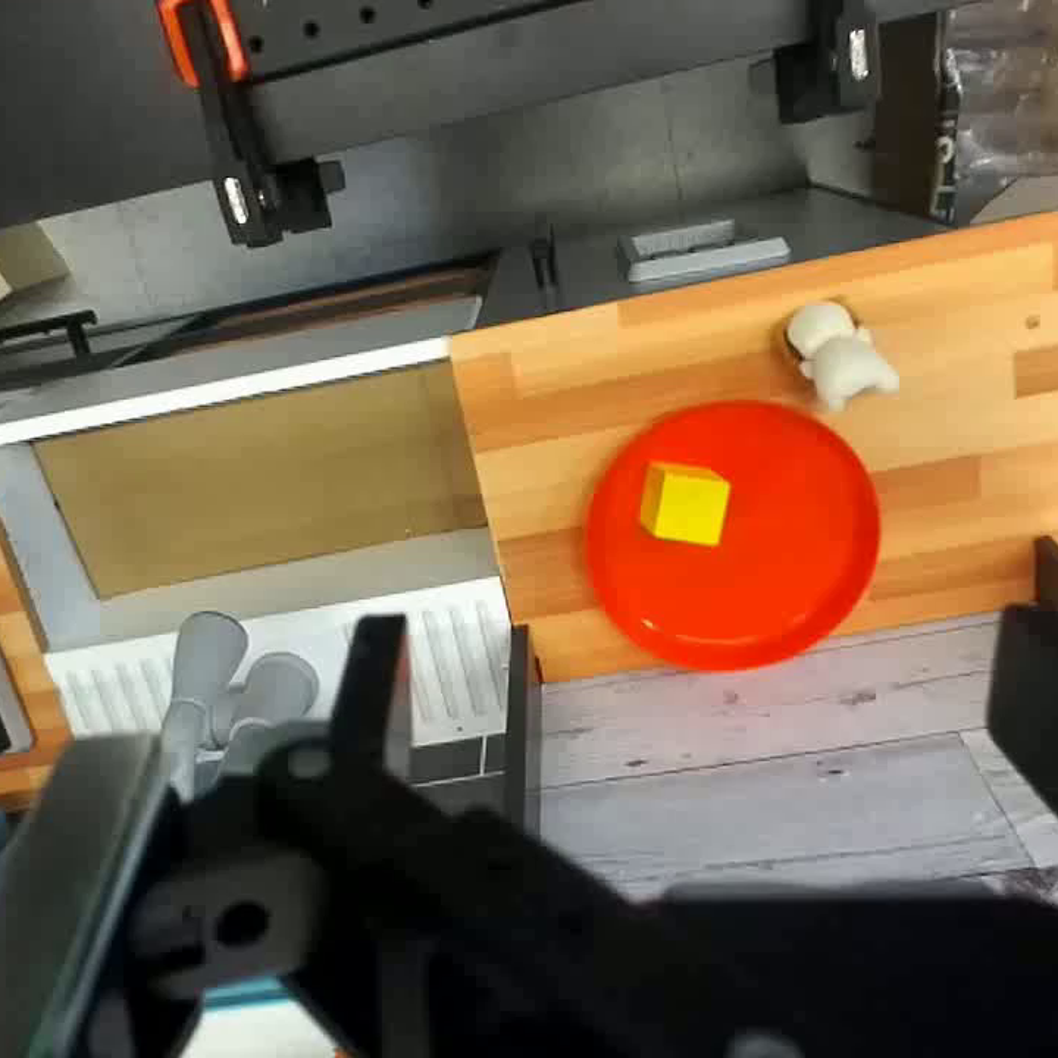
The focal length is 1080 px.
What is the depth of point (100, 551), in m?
0.828
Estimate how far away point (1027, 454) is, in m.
0.671
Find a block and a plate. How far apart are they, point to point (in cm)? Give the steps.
Block: at (686, 503), depth ≈ 67.0 cm
Plate: at (786, 528), depth ≈ 69.7 cm
Gap across the image ≈ 7.0 cm
Depth gap = 69.7 - 67.0 = 2.7 cm
Straight-line distance = √(gap across the image² + depth gap²) = √(7.0² + 2.7²) = 7.5 cm
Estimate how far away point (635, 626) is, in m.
0.715
